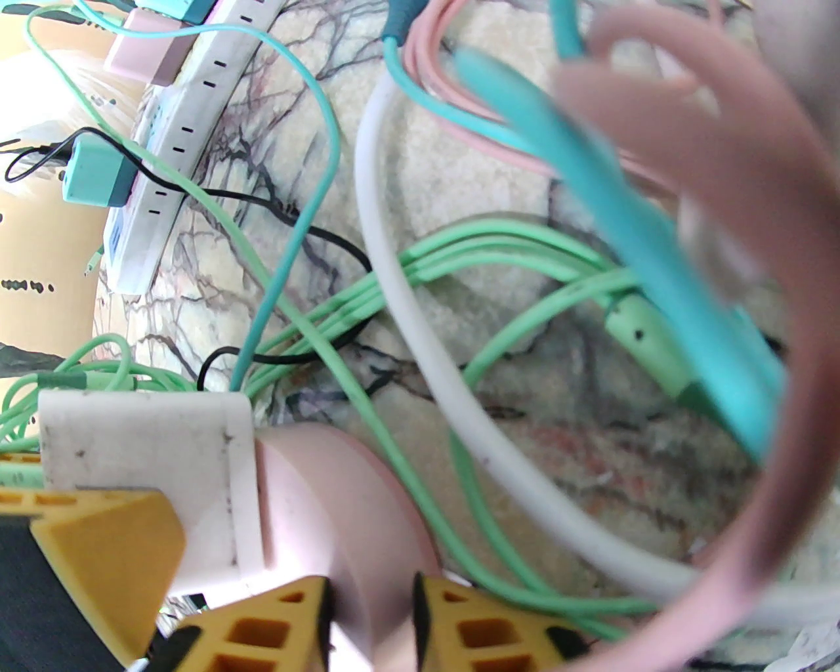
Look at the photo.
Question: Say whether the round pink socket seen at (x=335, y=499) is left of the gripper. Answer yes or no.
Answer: Yes

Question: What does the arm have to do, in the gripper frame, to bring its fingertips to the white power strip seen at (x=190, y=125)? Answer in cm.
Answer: Left: 10.6 centimetres, then up: 9.7 centimetres, then forward: 17.9 centimetres

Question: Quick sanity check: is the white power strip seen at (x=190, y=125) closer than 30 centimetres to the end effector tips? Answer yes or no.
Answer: Yes

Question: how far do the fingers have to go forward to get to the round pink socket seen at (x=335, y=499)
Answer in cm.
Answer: 1.2 centimetres

